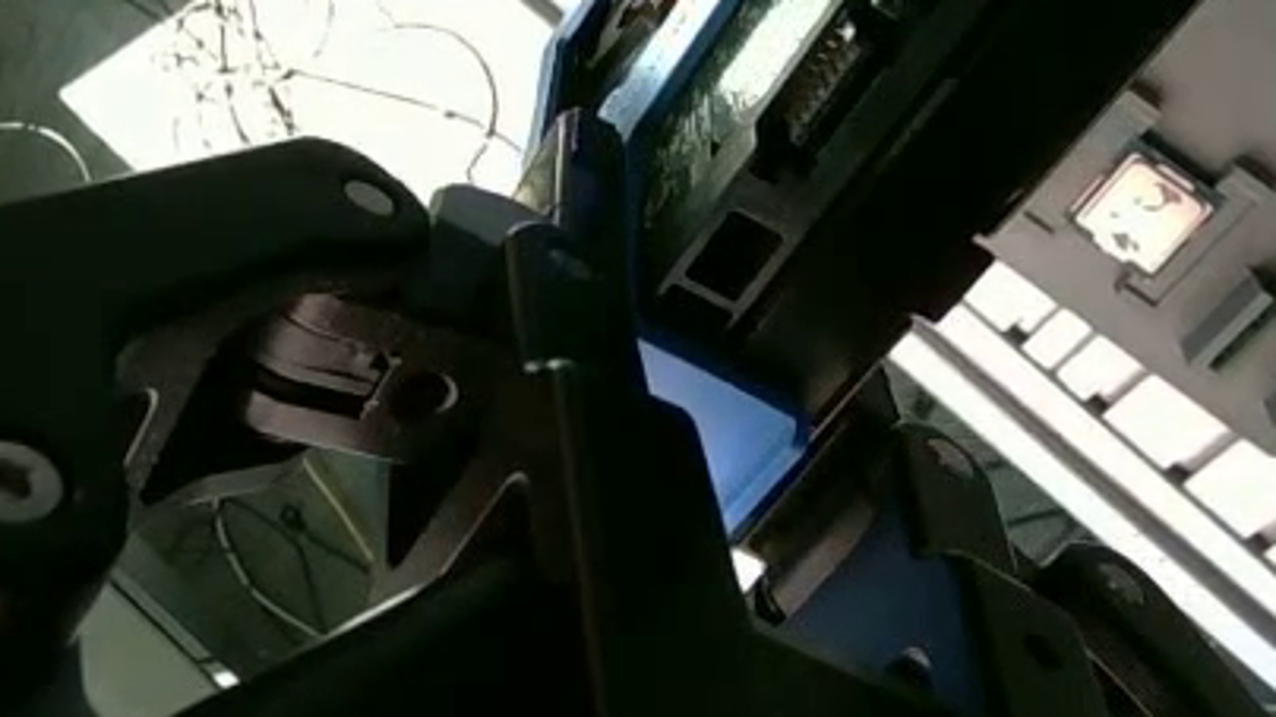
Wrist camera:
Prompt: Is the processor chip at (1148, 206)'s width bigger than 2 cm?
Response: Yes.

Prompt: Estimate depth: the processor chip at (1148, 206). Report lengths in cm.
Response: 42.3 cm or so.

